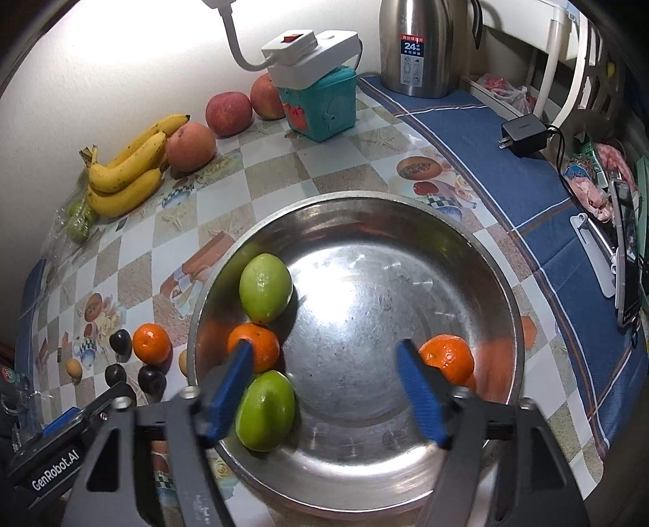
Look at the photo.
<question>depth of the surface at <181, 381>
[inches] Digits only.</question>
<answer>7.1</answer>
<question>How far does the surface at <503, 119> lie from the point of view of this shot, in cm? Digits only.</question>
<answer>27.8</answer>
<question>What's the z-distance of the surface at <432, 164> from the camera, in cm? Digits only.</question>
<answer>23.7</answer>
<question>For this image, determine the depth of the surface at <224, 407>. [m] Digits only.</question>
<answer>0.071</answer>
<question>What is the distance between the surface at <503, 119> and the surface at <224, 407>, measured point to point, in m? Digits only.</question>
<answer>0.517</answer>
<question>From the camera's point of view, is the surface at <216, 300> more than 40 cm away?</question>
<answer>no</answer>
